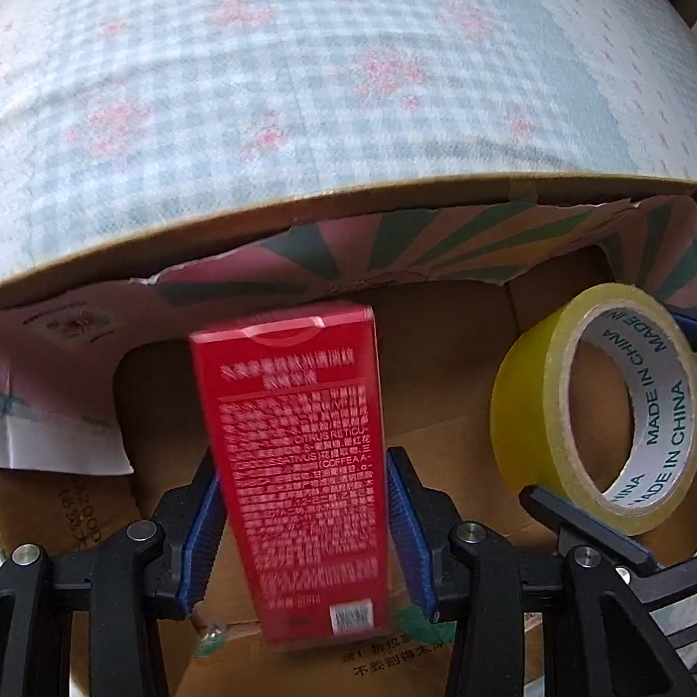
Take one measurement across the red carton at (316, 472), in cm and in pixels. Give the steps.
Physical size ≈ 3.6 cm
Endpoints: (220, 481), (384, 467)
Apparent size = √((384 - 220)² + (481 - 467)²) = 165 px
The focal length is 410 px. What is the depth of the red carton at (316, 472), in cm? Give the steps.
Distance from the camera = focal length × physical size / apparent size = 410 × 3.6 / 165 = 8.9 cm
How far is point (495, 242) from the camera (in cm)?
14.1
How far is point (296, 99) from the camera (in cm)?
19.6
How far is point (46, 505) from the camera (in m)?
0.108
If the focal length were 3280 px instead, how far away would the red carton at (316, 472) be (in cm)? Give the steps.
Distance from the camera = focal length × physical size / apparent size = 3280 × 3.6 / 165 = 71.6 cm
